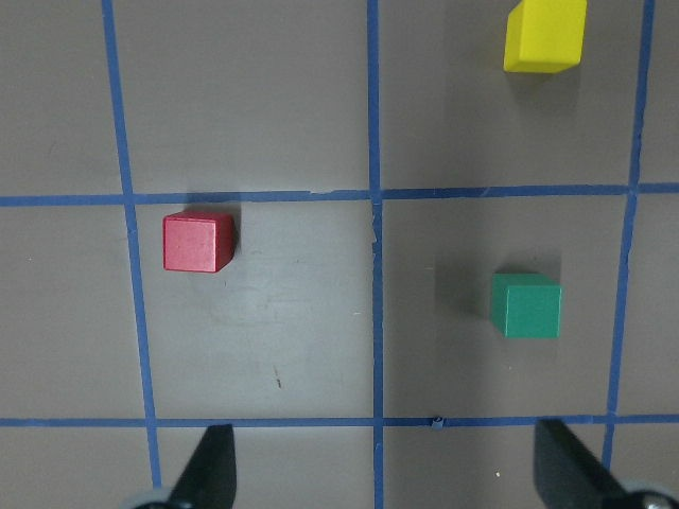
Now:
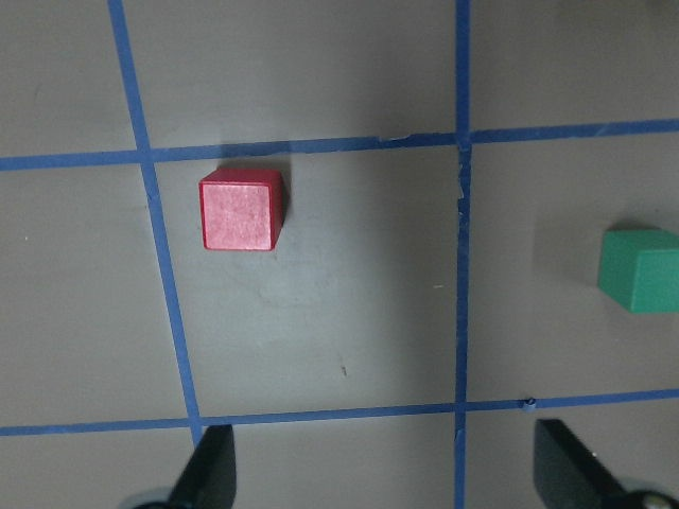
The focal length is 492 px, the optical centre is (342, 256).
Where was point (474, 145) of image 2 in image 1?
[384, 201]
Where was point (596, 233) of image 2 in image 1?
[485, 275]
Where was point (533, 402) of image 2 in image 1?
[440, 420]
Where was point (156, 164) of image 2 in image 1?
[136, 206]
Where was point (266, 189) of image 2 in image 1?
[214, 224]
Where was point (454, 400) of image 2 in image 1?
[373, 415]
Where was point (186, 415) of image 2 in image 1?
[144, 416]
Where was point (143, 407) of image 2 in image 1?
[110, 407]
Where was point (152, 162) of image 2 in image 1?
[133, 204]
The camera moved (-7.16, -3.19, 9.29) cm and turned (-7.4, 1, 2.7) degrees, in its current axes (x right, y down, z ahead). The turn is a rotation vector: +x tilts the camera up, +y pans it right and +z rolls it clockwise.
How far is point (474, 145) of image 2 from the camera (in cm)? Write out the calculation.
In image 1: (384, 201)
Lens distortion: small
With the camera's turn undone = (384, 201) rotated by (7.4, -1, -2.7) degrees = (372, 134)
Disparity in x = 372 − 474 = -102 px
Pixels from centre = 372 − 342 = 30 px
Depth = (focal length × move right − pixels from centre × move ahead) ÷ disparity = (492 × (-7.16) − 30 × 9.29) ÷ (-102) = (-3522.72 − 278.7) ÷ (-102) = -3801.42 ÷ (-102) = 37.3 cm
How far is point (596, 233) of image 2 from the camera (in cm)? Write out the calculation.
In image 1: (485, 275)
Lens distortion: small
With the camera's turn undone = (485, 275) rotated by (7.4, -1, -2.7) degrees = (476, 205)
Disparity in x = 476 − 596 = -120 px
Pixels from centre = 476 − 342 = 134 px
Depth = (focal length × move right − pixels from centre × move ahead) ÷ disparity = (492 × (-7.16) − 134 × 9.29) ÷ (-120) = (-3522.72 − 1244.86) ÷ (-120) = -4767.58 ÷ (-120) = 39.7 cm
